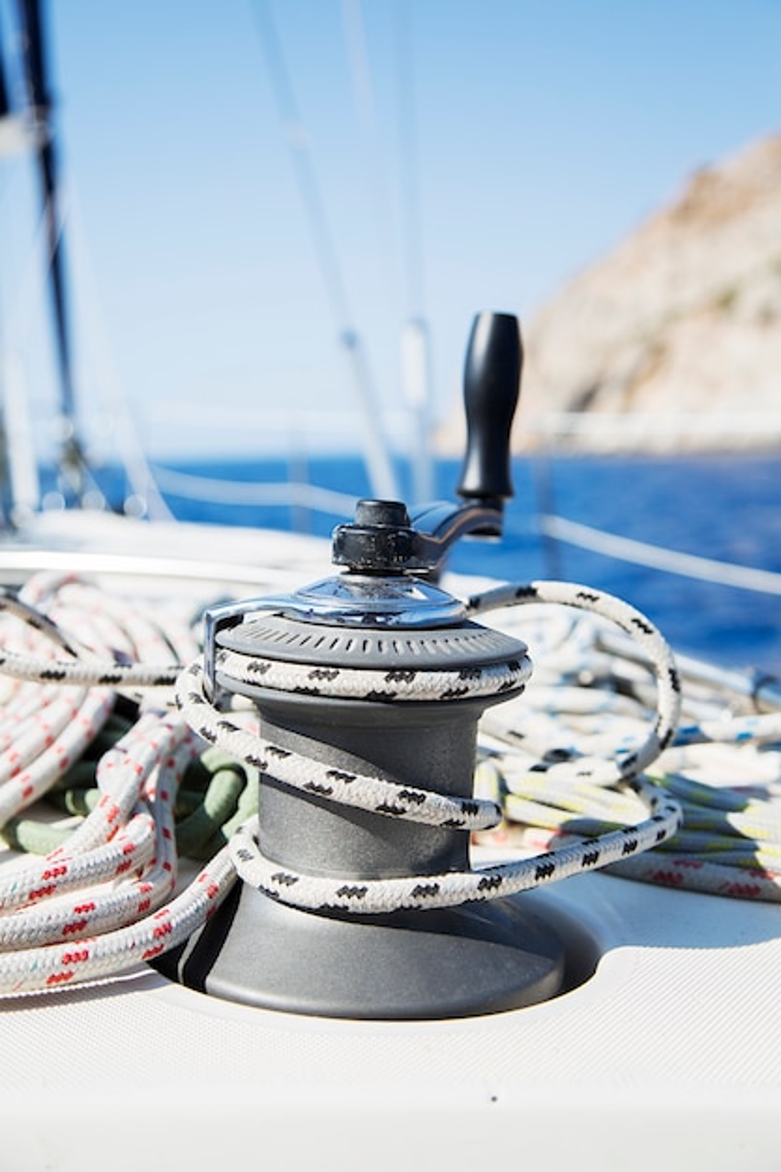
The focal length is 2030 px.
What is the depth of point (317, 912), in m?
0.836
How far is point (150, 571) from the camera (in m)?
1.636
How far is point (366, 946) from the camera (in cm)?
82.6
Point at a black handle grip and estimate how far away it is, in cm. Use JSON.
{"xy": [491, 405], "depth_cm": 120.0}
